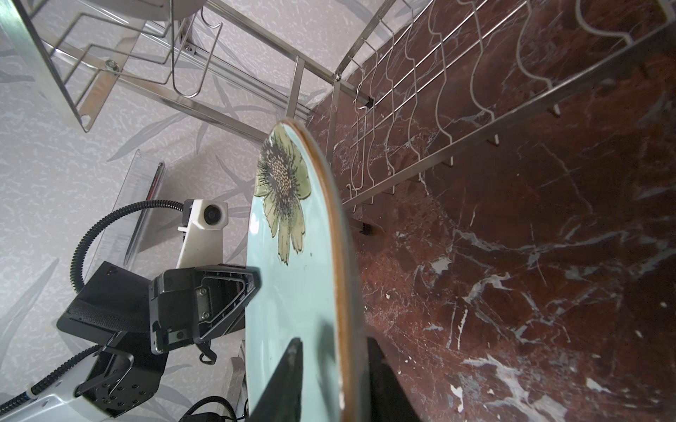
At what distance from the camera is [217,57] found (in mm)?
683

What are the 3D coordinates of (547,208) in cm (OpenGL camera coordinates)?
(16.5, 0.4, -17.9)

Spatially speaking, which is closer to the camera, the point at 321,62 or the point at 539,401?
the point at 539,401

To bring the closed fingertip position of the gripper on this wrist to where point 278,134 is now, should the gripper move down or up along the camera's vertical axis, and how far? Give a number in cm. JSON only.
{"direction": "up", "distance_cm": 9.3}

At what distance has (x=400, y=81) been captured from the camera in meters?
0.38

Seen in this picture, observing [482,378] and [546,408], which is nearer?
[546,408]

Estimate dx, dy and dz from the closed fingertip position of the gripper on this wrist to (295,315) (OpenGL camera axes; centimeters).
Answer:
(-2.0, -1.1, -5.8)

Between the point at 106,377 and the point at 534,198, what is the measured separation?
45.4 cm

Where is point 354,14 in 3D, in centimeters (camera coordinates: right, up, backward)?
(4.9, 36.3, -46.5)

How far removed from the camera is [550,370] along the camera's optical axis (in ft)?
0.51

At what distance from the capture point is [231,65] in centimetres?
70.0

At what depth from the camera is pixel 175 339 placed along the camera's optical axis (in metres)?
0.22

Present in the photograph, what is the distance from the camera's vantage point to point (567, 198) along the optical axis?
0.562 feet

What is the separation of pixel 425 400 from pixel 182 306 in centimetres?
24.1

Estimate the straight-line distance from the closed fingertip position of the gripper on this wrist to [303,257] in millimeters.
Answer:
54

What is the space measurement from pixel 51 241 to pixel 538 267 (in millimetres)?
883

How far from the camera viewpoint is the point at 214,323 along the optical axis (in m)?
0.22

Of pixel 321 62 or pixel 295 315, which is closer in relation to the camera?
pixel 295 315

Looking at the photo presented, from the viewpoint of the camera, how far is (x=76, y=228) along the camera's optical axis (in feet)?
1.87

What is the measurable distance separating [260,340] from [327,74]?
1.227ft

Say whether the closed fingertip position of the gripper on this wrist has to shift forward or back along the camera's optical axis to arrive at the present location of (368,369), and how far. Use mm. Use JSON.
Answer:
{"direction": "back", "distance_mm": 25}

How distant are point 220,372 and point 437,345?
0.74 metres

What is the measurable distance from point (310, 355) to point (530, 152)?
227 millimetres

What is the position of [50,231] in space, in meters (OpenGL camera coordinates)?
(-0.644, -0.040, -0.550)

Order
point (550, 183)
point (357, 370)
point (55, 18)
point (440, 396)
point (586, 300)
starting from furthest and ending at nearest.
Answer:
point (55, 18) → point (440, 396) → point (550, 183) → point (586, 300) → point (357, 370)

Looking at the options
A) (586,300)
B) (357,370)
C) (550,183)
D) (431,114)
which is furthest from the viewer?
(431,114)

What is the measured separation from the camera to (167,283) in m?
0.22
